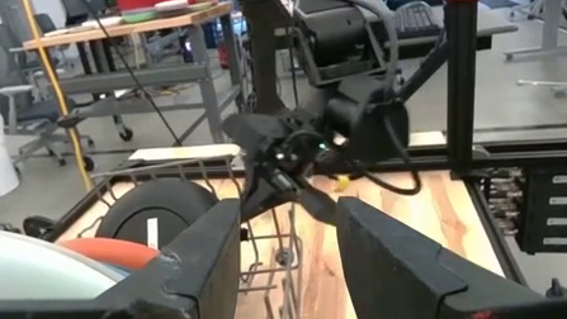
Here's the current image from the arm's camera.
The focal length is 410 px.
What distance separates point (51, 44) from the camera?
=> Approx. 215.5 cm.
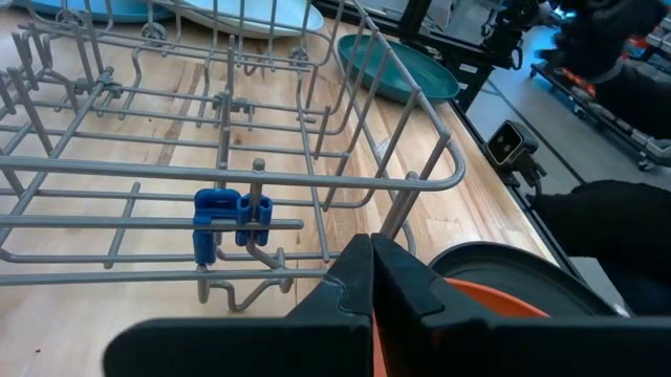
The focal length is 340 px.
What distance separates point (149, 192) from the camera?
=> Approx. 24.1 cm.
